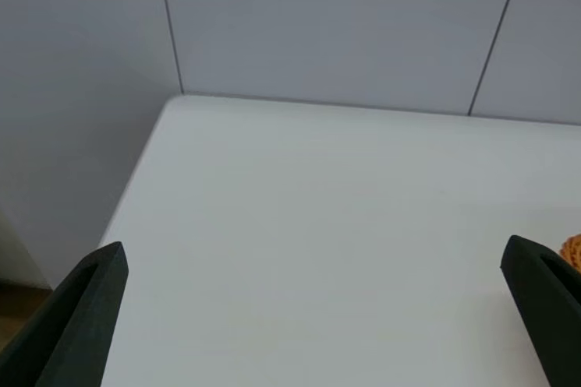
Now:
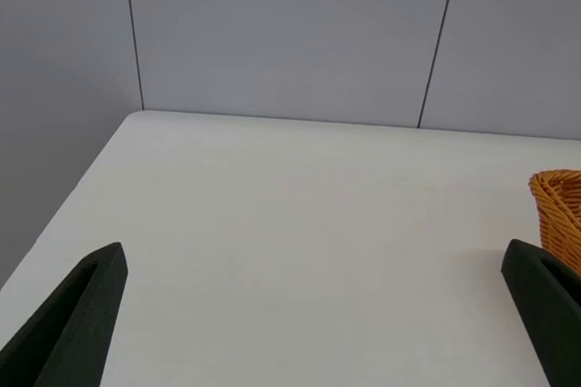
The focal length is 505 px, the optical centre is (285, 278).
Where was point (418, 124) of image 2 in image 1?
[469, 111]
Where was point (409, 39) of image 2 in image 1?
[465, 27]
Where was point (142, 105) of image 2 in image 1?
[181, 88]
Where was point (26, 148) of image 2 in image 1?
[72, 124]
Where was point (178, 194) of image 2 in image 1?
[215, 216]
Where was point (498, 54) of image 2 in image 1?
[566, 42]
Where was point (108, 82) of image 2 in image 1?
[146, 66]
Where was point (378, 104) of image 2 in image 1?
[427, 91]
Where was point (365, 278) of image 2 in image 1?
[387, 327]
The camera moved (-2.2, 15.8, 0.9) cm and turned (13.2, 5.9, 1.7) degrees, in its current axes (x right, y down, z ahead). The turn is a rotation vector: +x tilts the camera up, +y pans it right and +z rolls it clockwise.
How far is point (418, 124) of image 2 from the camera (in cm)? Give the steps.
Match in image 1: (469, 111)
Lens distortion: small
Corrected for the turn = (469, 111) rotated by (-13.2, -5.9, -1.7) degrees = (402, 232)
Disparity in y = 232 - 124 = 108 px
Pixels from centre = 232 - 278 = -46 px
Depth = (focal length · move down - pixels from centre · move ahead) / disparity = (505 · 15.8 - (-46) · 0.9) / 108 = (7979 - (-41.4)) / 108 = 8020.4 / 108 = 74.3 cm
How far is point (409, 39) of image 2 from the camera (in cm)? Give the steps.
Match in image 1: (465, 27)
Lens distortion: small
Corrected for the turn = (465, 27) rotated by (-13.2, -5.9, -1.7) degrees = (391, 160)
Disparity in y = 160 - 39 = 121 px
Pixels from centre = 160 - 278 = -118 px
Depth = (focal length · move down - pixels from centre · move ahead) / disparity = (505 · 15.8 - (-118) · 0.9) / 121 = (7979 - (-106.2)) / 121 = 8085.2 / 121 = 66.8 cm
